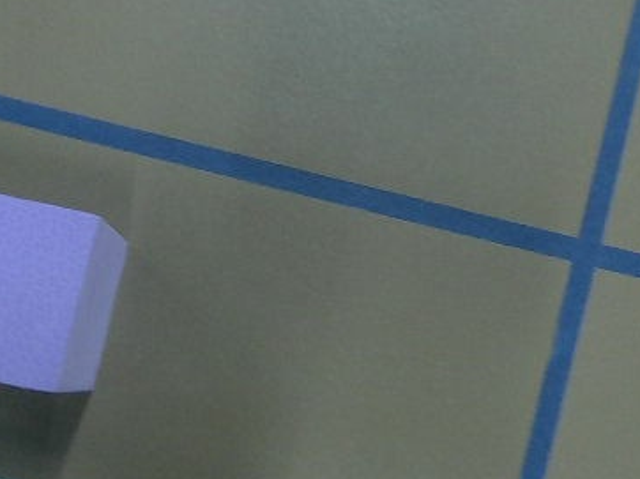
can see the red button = no
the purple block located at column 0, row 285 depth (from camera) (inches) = 10.3
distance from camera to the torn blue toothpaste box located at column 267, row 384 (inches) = not in view
